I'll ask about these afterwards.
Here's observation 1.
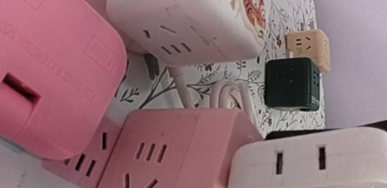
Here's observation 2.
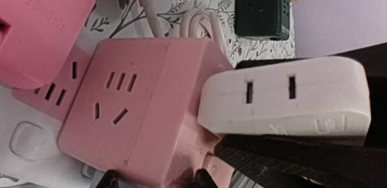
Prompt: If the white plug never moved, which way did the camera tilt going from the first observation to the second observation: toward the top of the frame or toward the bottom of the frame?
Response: toward the bottom of the frame

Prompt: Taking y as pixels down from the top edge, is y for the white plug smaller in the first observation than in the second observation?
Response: no

